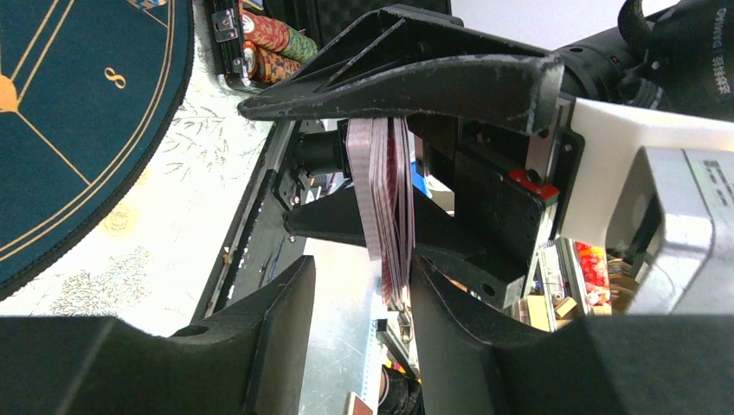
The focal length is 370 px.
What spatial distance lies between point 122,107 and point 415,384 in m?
1.046

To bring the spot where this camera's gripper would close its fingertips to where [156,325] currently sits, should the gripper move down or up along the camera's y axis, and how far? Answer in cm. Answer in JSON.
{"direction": "down", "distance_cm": 7.6}

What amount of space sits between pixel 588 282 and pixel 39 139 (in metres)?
4.170

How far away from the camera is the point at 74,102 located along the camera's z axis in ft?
0.827

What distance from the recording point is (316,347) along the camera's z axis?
1.867 feet

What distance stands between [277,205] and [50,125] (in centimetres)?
27.7

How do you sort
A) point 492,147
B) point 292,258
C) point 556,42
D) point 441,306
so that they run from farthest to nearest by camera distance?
point 556,42
point 292,258
point 492,147
point 441,306

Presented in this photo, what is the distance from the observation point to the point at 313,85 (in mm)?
158

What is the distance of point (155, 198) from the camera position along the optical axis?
315 millimetres

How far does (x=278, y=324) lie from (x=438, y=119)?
0.128m

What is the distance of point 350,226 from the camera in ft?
0.629

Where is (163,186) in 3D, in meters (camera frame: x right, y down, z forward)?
(-0.180, -0.022, 0.324)

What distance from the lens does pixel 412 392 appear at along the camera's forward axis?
41.44 inches

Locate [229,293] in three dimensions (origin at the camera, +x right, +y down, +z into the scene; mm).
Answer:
(-149, 88, 397)

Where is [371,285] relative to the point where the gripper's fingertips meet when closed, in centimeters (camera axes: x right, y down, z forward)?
(0.9, 15.2, 70.9)

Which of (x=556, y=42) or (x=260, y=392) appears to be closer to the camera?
(x=260, y=392)

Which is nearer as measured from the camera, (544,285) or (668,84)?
(668,84)

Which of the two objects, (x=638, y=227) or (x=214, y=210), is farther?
(x=214, y=210)

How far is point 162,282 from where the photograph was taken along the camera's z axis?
31.6cm

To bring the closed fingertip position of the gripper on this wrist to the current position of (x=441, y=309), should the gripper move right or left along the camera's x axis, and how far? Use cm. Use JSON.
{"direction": "right", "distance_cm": 2.0}

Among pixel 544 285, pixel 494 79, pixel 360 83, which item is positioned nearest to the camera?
pixel 494 79

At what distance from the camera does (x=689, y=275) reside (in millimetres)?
90

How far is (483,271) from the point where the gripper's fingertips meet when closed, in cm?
5.5

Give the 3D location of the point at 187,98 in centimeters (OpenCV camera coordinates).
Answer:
(-17.6, -11.0, 35.8)

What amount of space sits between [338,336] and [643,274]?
1.962ft

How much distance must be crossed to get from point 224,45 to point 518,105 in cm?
36.0

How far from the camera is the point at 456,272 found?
178 millimetres
